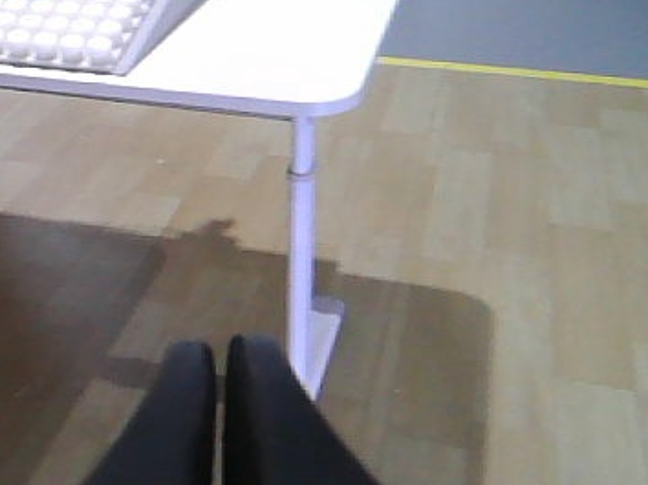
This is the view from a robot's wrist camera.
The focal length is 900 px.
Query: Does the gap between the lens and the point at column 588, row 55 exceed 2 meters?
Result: yes
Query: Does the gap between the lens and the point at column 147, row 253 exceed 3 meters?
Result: no
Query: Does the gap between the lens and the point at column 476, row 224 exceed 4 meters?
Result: no
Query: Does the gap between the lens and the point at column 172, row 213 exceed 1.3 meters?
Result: yes
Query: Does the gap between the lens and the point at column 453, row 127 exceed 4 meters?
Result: no
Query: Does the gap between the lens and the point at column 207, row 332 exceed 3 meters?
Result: no
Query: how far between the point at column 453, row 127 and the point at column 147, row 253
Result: 0.94 meters
